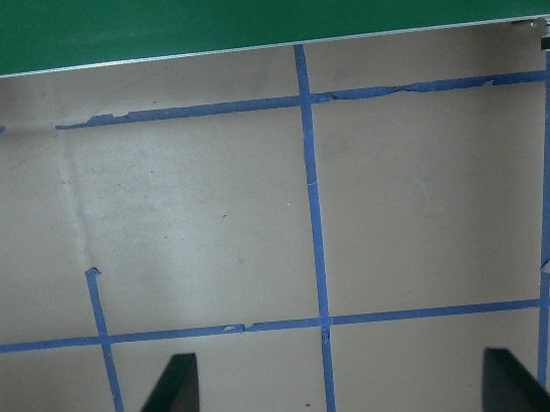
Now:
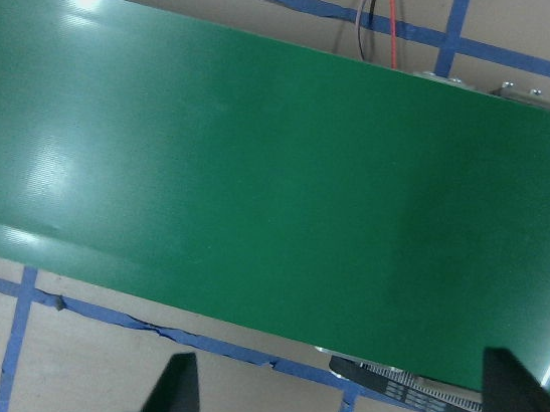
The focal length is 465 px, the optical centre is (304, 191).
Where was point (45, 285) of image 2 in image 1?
[317, 87]
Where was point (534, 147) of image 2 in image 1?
out of view
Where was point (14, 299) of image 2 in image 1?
[298, 107]
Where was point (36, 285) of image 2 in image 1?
[310, 90]
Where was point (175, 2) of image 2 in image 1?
out of view
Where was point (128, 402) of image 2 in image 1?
[399, 148]
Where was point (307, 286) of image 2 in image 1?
out of view
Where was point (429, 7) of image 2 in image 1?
out of view
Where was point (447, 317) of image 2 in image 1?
out of view
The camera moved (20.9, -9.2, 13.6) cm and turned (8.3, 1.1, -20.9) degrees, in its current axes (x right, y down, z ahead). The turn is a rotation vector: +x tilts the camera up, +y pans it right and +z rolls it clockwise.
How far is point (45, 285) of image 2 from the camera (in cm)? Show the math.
Same point in image 1: (317, 87)
Lens distortion: small
With the camera's turn undone = (317, 87) rotated by (-8.3, -1.1, 20.9) degrees = (332, 164)
Shift in x = 332 - 45 = 287 px
Pixels from centre = 332 - 304 = 28 px
Depth = (focal length * move right - pixels from centre * move ahead) / shift = (465 * 20.9 - 28 * 13.6) / 287 = (9718.5 - 380.8) / 287 = 9337.7 / 287 = 32.5 cm
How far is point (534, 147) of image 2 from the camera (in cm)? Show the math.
Same point in image 1: out of view, so can't triangulate
Depth by eye ≈ 23.2 cm
